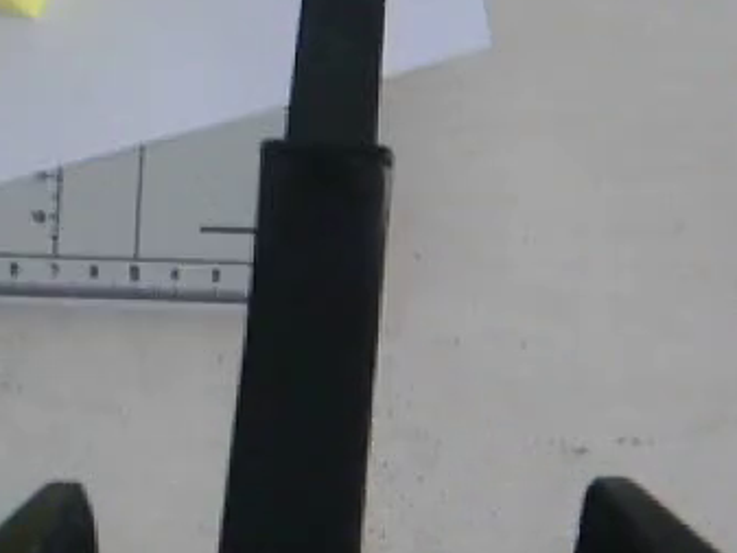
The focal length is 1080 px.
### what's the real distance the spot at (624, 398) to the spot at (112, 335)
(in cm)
roughly 14.2 cm

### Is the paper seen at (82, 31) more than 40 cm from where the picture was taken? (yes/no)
no

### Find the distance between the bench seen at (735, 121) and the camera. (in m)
roughly 0.297 m

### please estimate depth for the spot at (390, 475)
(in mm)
roughly 296 mm

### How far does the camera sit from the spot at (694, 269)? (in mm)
roughly 295 mm

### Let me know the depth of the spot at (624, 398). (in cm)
roughly 29.4 cm

